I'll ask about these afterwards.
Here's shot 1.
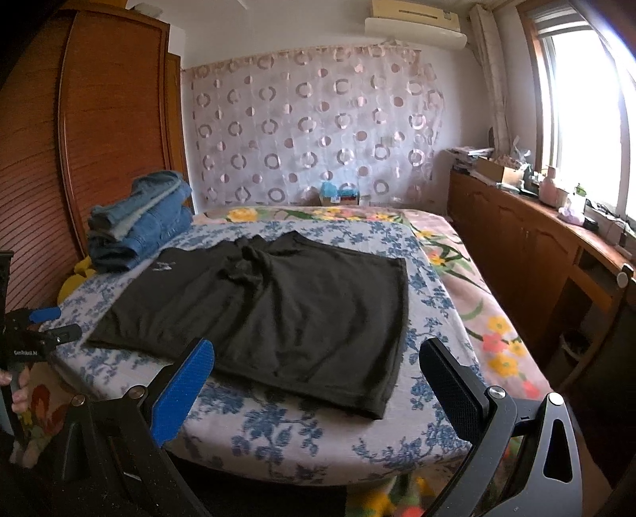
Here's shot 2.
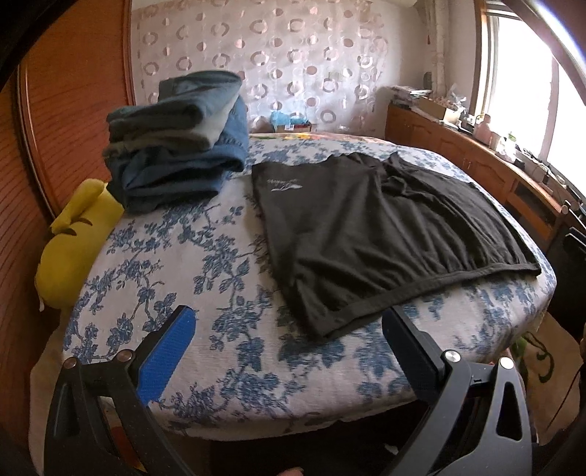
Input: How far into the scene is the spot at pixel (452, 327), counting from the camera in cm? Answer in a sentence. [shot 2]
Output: The depth of the spot at pixel (452, 327) is 14.1 cm.
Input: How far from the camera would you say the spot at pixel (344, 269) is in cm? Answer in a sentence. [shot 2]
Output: The image puts the spot at pixel (344, 269) at a depth of 17.6 cm.
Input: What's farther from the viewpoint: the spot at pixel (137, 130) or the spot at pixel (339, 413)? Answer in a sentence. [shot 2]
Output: Of the spot at pixel (137, 130) and the spot at pixel (339, 413), the one with the larger depth is the spot at pixel (137, 130).
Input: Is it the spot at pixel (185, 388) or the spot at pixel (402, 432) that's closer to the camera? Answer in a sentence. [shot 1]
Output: Checking the spot at pixel (185, 388) against the spot at pixel (402, 432), the one with less depth is the spot at pixel (185, 388).
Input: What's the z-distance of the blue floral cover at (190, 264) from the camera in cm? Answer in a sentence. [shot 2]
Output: The blue floral cover at (190, 264) sits 18.7 cm from the camera.
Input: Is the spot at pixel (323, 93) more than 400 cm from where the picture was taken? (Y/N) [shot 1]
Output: N
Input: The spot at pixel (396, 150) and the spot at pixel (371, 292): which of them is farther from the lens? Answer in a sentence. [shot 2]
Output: Depth comparison of the spot at pixel (396, 150) and the spot at pixel (371, 292): the farther is the spot at pixel (396, 150).
